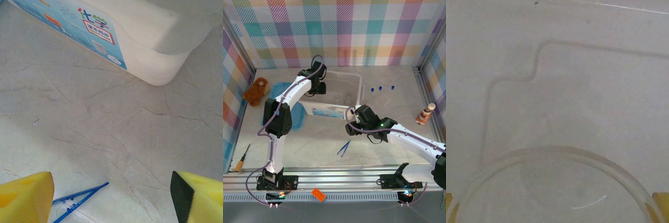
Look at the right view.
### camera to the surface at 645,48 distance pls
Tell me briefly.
The range from the camera to the surface at 645,48 is 17.7 centimeters.

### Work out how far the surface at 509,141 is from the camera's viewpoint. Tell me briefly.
The z-distance from the camera to the surface at 509,141 is 18.1 centimeters.

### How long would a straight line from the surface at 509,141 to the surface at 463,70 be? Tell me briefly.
Measured in 3D, the distance from the surface at 509,141 to the surface at 463,70 is 3.9 centimeters.

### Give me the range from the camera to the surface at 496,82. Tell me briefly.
The distance from the camera to the surface at 496,82 is 17.7 centimeters.

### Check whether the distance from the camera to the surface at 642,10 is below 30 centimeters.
Yes.

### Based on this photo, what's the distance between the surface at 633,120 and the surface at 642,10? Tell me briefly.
The surface at 642,10 lies at a distance from the surface at 633,120 of about 5.2 centimeters.

